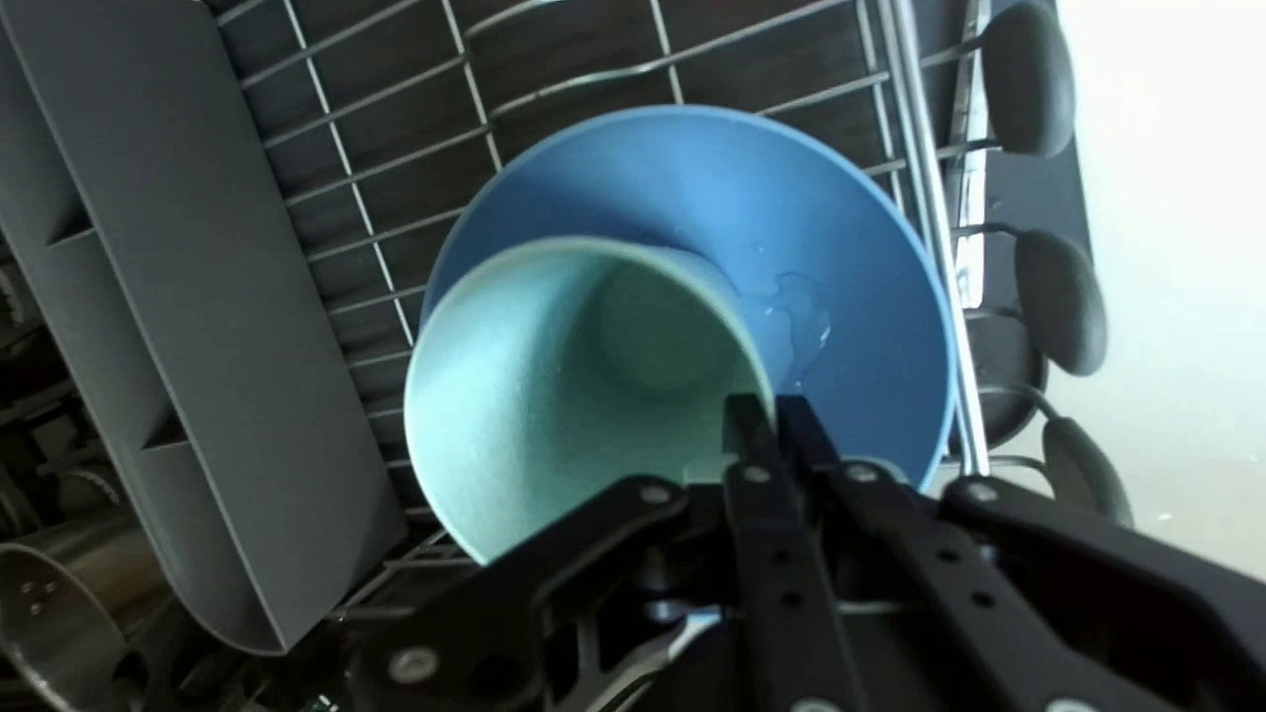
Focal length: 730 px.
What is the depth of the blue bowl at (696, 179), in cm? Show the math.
True size ≈ 14.3 cm
Opposite edges: (488, 184), (950, 338)
Apparent size = √((950 − 488)² + (338 − 184)²) = 487 px
Distance = focal length × true size / apparent size = 730 × 14.3 / 487 = 21.4 cm
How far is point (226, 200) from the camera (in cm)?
34.2
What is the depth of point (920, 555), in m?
0.097
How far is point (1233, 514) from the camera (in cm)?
30.8
